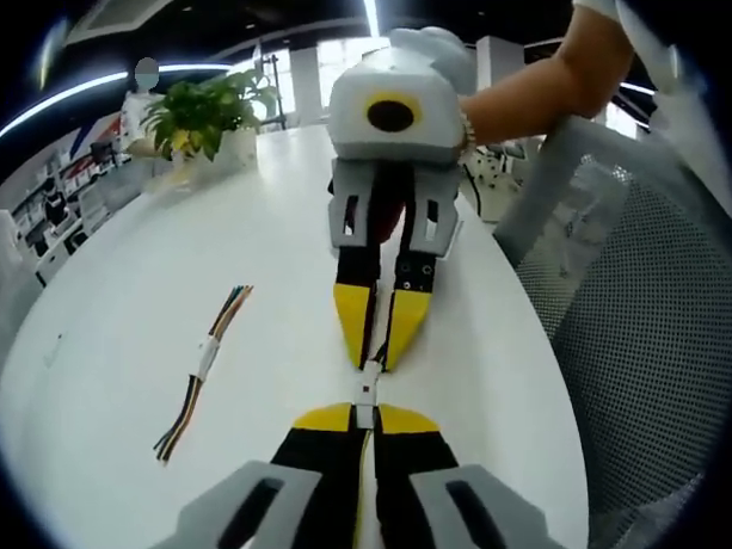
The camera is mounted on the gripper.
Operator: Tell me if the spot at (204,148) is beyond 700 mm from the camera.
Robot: no
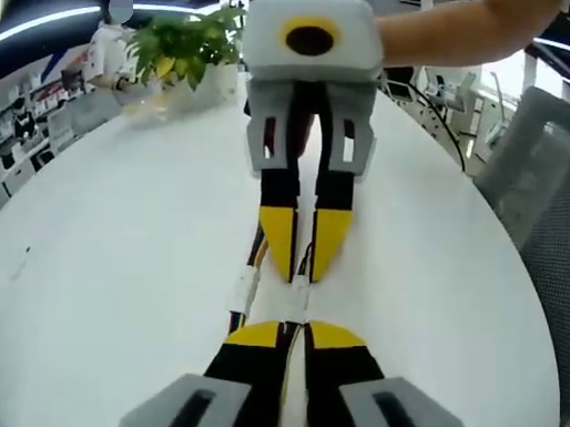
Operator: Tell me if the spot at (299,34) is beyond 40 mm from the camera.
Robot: yes
